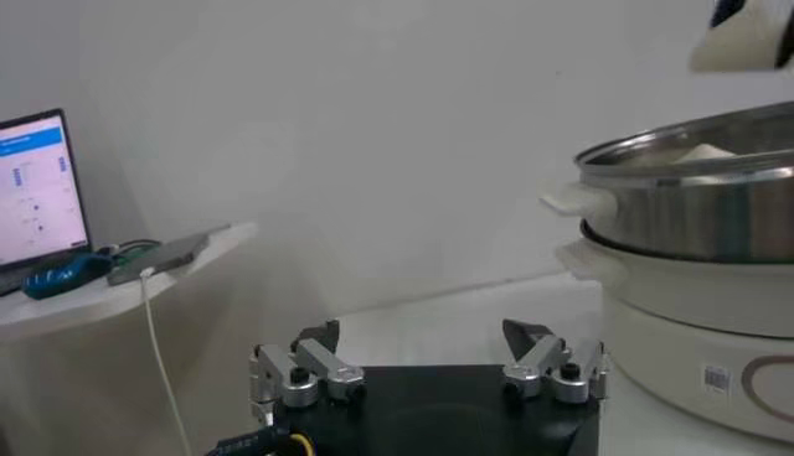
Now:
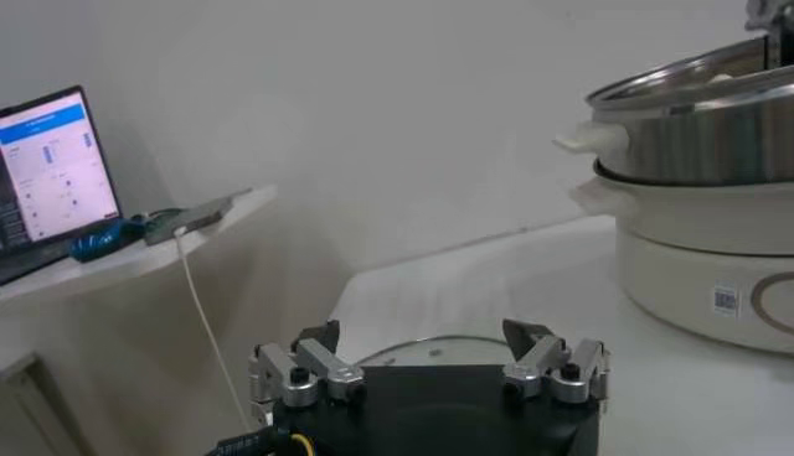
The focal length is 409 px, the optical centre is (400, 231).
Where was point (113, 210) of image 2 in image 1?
[82, 238]
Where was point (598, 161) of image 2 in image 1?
[585, 222]
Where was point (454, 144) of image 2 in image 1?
[441, 191]
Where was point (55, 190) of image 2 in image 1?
[20, 214]
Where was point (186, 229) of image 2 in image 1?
[154, 270]
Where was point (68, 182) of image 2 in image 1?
[36, 207]
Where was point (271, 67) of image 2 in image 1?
[260, 103]
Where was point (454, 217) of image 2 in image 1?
[438, 264]
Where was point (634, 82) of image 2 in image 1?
[621, 144]
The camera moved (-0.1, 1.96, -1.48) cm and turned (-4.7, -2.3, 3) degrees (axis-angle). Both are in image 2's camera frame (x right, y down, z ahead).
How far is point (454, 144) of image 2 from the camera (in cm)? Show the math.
Same point in image 1: (441, 191)
Lens distortion: small
Without the rotation = (441, 191) rotated by (4.7, 2.3, -3) degrees = (455, 154)
Parallax in y = 154 − 144 = 10 px
Pixels from centre = 154 − 231 = -77 px
Depth = (focal length × move down − pixels from centre × move ahead) / parallax = (409 × 1.96 − (-77) × (-1.48)) / 10 = (801.64 − 113.96) / 10 = 687.68 / 10 = 68.8 cm
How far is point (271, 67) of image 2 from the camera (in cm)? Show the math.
Same point in image 1: (260, 103)
Lens distortion: small
Without the rotation = (260, 103) rotated by (4.7, 2.3, -3) degrees = (267, 74)
Parallax in y = 74 − 67 = 7 px, too small to triangulate
Estimated depth ≈ 69.7 cm
